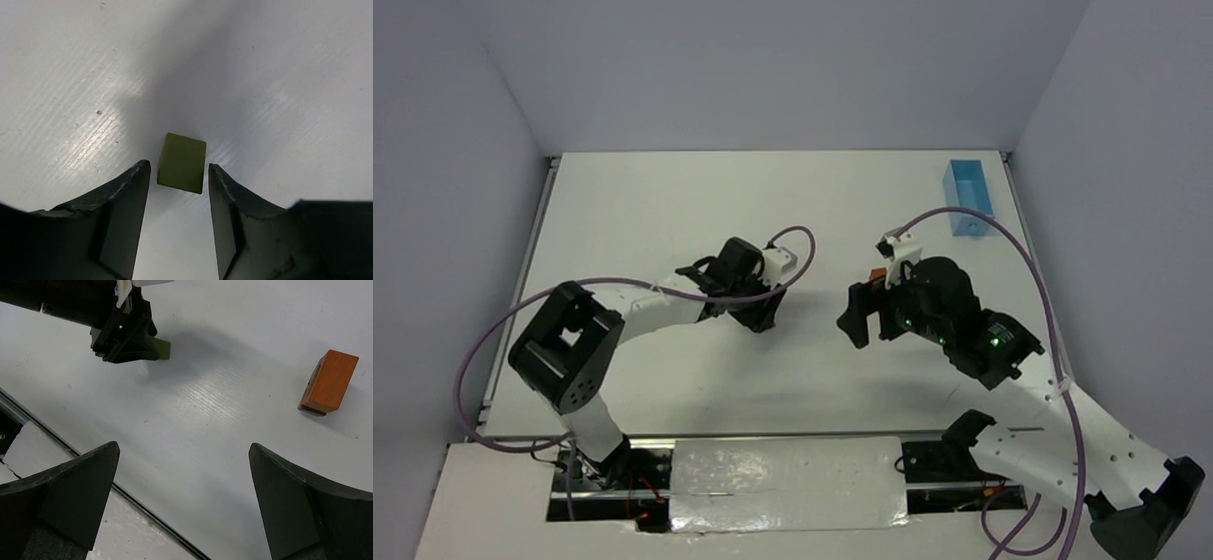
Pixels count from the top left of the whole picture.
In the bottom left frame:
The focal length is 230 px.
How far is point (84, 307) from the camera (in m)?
0.230
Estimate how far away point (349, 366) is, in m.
0.235
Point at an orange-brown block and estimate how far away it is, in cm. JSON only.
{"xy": [329, 382], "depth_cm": 23.8}
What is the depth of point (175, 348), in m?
0.364
